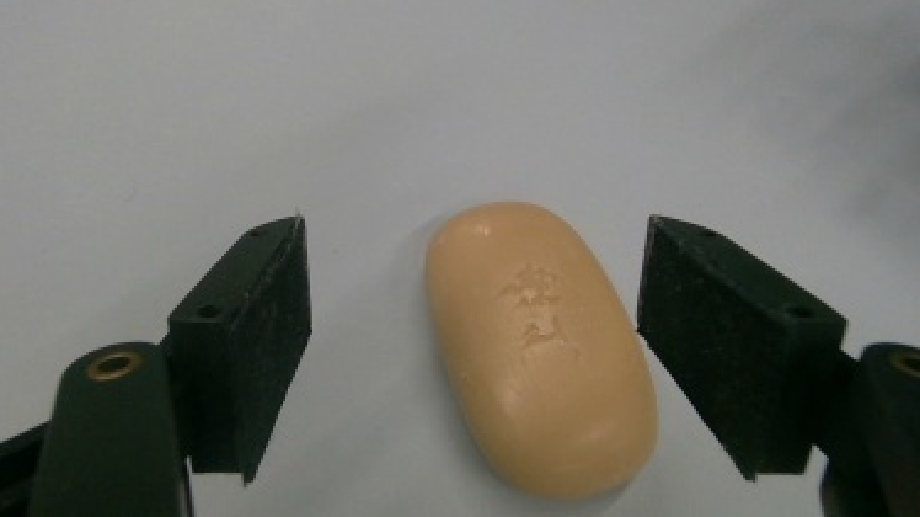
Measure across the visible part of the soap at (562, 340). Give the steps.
Actual size ≈ 5.5 cm
Opposite edges: (450, 386), (626, 315)
Size in the image = √((626 − 450)² + (386 − 315)²) = 190 px
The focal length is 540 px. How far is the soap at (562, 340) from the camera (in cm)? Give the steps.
Distance from the camera = focal length × actual size ÷ size in the image = 540 × 5.5 ÷ 190 = 15.6 cm
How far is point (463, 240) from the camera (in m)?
0.17
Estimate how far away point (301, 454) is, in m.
0.15
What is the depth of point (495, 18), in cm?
26.4
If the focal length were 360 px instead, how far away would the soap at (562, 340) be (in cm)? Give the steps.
Distance from the camera = focal length × actual size ÷ size in the image = 360 × 5.5 ÷ 190 = 10.4 cm
